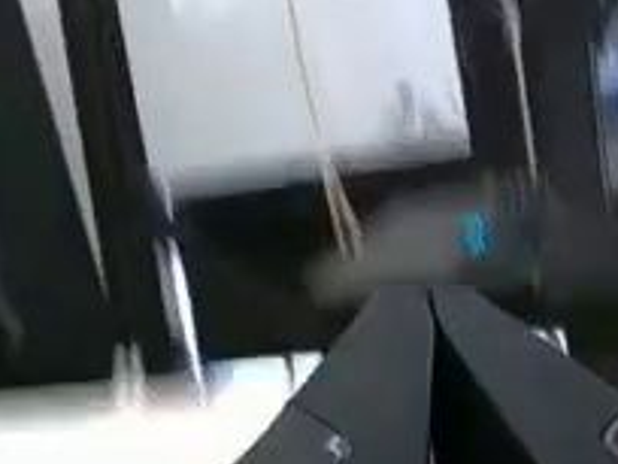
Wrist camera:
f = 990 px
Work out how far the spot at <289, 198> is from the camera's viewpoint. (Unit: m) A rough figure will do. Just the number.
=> 3.6
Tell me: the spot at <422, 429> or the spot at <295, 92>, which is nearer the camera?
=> spot at <422, 429>
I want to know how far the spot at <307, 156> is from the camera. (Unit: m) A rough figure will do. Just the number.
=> 3.6
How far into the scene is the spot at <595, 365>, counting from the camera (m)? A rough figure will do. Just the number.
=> 0.8
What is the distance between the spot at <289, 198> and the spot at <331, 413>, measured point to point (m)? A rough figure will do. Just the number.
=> 3.5
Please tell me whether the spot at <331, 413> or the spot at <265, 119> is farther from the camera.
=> spot at <265, 119>
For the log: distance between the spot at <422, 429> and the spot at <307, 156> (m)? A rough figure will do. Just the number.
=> 3.5
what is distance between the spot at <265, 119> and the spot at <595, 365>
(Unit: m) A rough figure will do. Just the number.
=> 2.9
